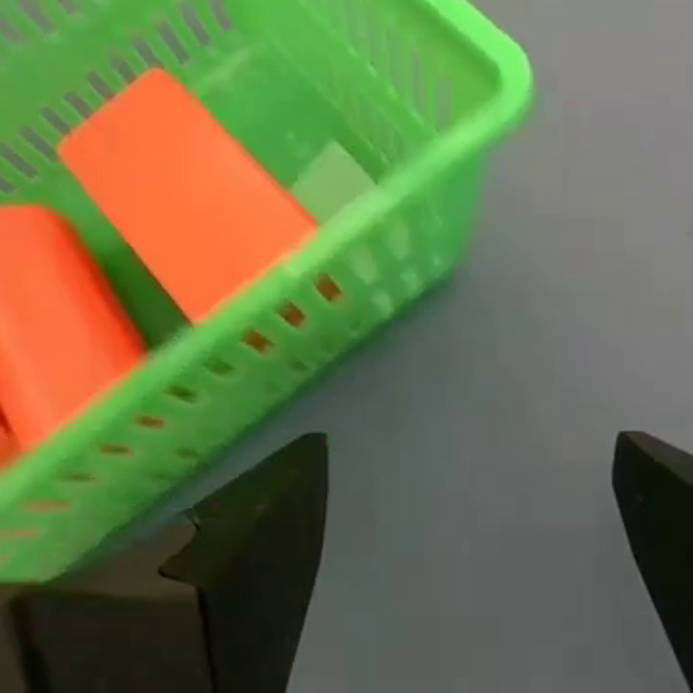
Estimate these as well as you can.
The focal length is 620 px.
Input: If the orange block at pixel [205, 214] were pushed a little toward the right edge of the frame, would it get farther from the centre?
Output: no
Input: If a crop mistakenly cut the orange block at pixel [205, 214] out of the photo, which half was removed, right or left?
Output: left
